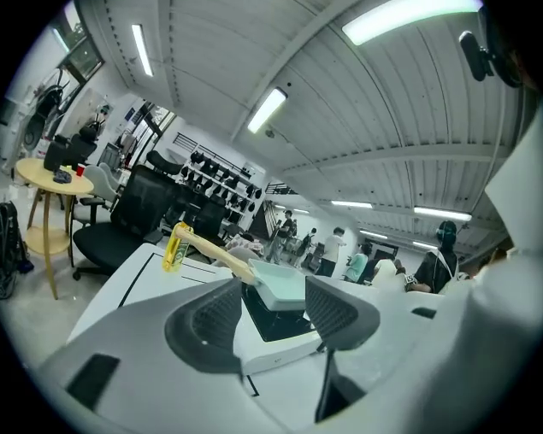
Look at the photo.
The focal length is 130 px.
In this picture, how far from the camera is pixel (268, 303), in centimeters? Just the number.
20.2
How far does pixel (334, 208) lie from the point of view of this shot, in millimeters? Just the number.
4511
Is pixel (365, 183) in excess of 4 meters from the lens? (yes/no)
no
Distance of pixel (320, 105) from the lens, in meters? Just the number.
1.411
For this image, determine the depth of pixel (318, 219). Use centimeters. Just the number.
495.5
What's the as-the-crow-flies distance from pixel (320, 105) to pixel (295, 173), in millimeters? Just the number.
2013
